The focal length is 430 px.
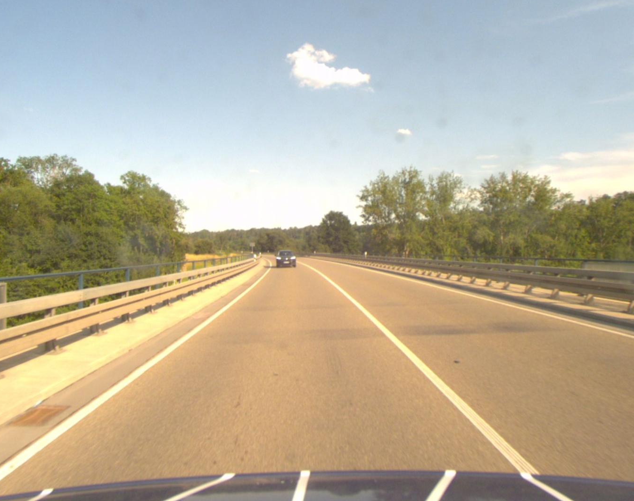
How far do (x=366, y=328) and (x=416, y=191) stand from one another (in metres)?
70.9

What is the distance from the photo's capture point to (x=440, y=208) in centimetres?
7687

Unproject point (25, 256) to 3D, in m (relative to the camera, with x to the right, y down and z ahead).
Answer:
(-34.41, 0.72, 49.66)

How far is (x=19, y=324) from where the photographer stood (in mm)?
5308

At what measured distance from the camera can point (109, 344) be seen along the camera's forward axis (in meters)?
7.30

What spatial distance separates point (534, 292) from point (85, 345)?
13.0 m

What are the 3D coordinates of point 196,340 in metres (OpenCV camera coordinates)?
(-2.35, 1.74, 8.25)

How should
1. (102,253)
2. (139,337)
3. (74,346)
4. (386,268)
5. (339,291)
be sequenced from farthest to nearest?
(102,253) > (386,268) > (339,291) > (139,337) > (74,346)

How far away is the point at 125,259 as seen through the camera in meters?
54.6

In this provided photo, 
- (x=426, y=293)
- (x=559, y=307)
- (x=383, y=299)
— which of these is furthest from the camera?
(x=426, y=293)

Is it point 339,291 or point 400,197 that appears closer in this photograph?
point 339,291

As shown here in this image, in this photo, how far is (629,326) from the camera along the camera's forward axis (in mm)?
8164

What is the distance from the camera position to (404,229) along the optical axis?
74.9 meters

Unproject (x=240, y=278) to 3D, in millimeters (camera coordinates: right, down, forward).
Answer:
(-4325, 1603, 23949)

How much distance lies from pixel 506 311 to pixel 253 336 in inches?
250

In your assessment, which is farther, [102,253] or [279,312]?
[102,253]

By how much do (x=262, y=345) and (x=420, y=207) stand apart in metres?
76.0

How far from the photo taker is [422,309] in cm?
1153

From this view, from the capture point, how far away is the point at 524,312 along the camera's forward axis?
10.5 metres

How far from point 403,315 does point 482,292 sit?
5.14 metres

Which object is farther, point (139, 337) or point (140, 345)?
point (139, 337)

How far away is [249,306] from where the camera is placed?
12917 millimetres

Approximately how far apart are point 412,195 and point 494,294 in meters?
65.1
